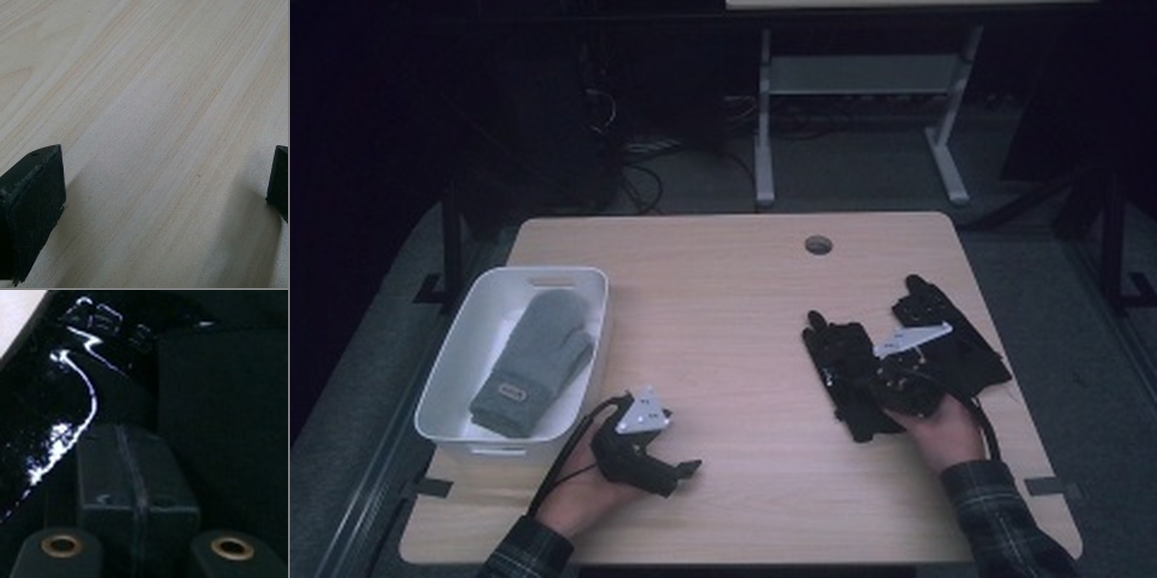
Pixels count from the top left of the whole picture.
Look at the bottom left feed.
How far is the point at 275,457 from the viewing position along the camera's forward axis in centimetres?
10.4

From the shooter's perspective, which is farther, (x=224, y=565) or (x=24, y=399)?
(x=24, y=399)

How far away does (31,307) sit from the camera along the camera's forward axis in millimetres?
137

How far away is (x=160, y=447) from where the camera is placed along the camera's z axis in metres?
0.096

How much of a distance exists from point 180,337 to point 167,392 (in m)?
0.017

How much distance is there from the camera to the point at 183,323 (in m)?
0.123

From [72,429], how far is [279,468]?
0.042 meters

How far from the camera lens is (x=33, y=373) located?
10.9 cm

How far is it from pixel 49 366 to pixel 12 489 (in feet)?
0.099

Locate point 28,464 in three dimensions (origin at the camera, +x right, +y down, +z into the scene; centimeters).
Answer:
(-2.3, 0.6, 9.8)

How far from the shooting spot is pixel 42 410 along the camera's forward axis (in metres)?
0.104

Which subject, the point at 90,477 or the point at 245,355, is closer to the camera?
the point at 90,477

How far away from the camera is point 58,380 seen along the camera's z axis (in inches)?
4.27

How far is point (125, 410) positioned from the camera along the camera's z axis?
0.108 meters

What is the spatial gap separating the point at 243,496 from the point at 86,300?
2.33 inches

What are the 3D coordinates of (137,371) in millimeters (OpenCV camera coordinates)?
(-2, -14, 113)

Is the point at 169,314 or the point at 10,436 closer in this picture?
the point at 10,436
